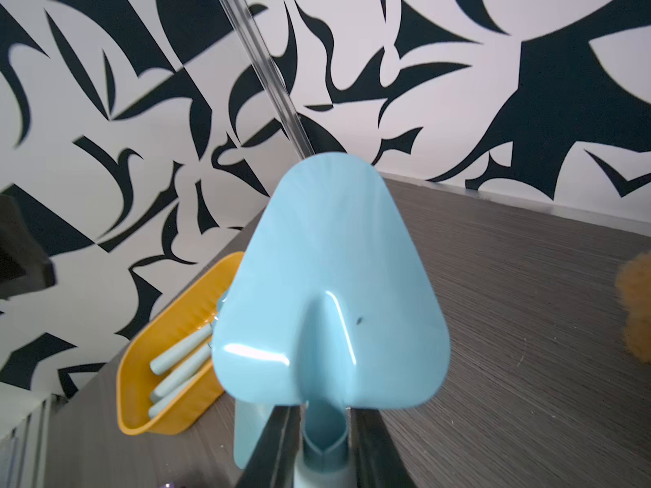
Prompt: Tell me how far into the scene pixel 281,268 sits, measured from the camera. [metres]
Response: 0.09 m

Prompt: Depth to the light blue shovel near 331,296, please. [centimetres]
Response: 8 cm

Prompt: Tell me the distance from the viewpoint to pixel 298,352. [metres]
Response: 0.07 m

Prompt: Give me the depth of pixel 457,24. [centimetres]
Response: 31 cm

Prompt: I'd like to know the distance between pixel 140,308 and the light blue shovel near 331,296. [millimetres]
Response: 673 mm

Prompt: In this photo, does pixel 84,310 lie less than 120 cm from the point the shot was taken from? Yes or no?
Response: yes

